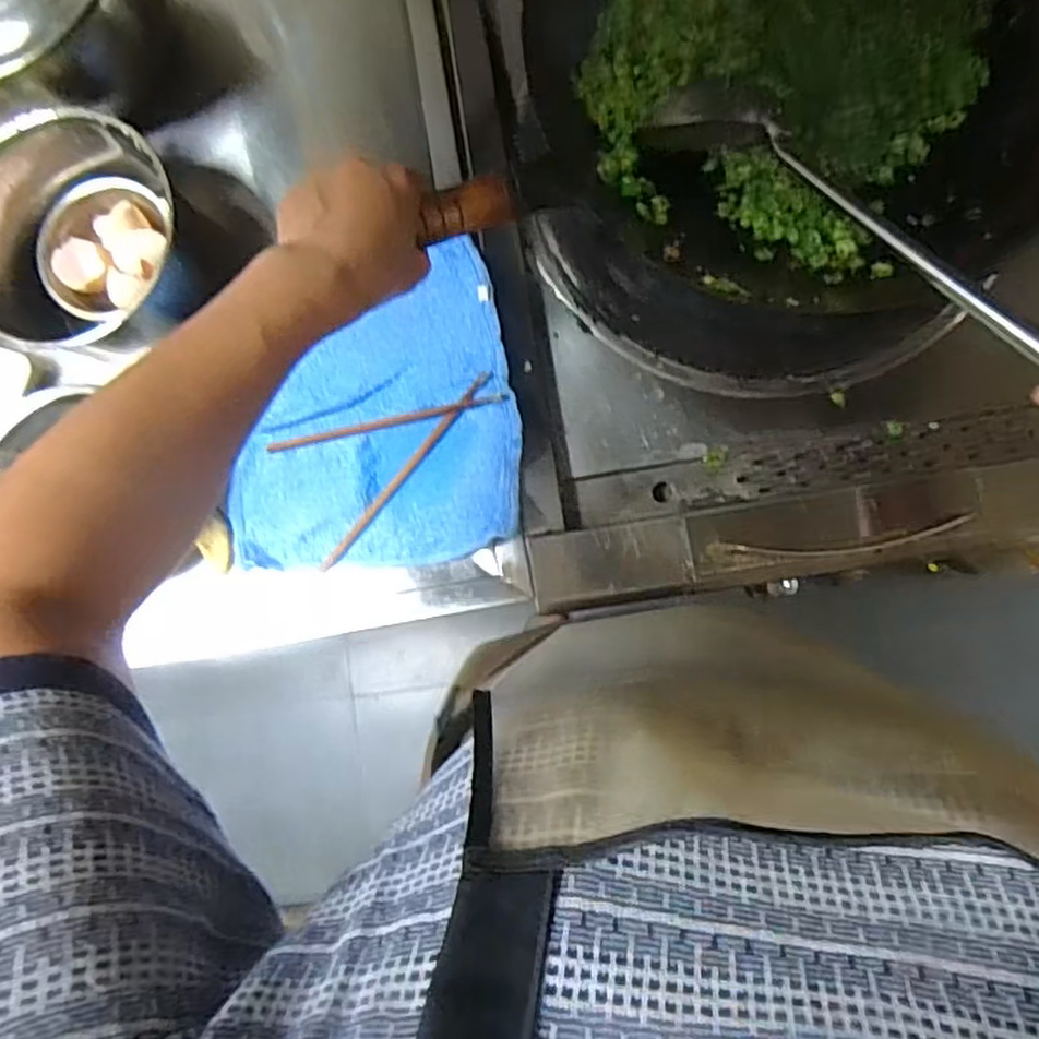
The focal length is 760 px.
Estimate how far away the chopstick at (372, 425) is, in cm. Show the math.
Edges: (267, 450), (508, 396)
True size ≈ 21.9 cm
Apparent size = √((508 − 267)² + (450 − 396)²) = 247 px
Depth = focal length × true size ÷ apparent size = 760 × 21.9 ÷ 247 = 67.4 cm
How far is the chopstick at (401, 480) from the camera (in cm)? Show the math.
Edges: (478, 398), (321, 566)
True size ≈ 20.5 cm
Apparent size = √((478 − 321)² + (566 − 398)²) = 230 px
Depth = focal length × true size ÷ apparent size = 760 × 20.5 ÷ 230 = 67.7 cm
